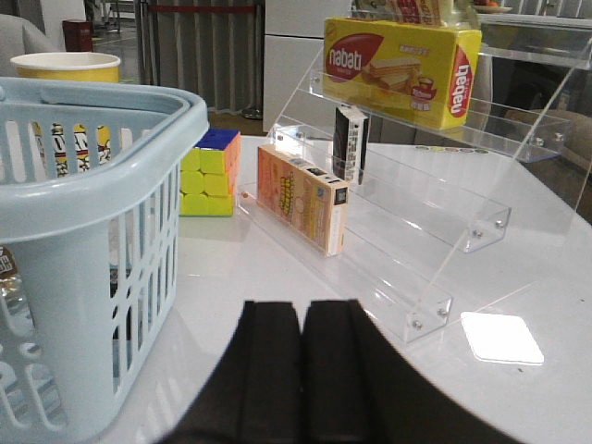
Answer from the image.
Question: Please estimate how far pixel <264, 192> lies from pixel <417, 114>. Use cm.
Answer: 21.7cm

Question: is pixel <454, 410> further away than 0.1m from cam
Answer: nope

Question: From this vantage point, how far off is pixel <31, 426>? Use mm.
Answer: 270mm

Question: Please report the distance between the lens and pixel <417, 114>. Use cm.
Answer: 46.6cm

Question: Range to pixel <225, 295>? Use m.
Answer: 0.434m

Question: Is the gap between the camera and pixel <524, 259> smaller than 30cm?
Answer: nope

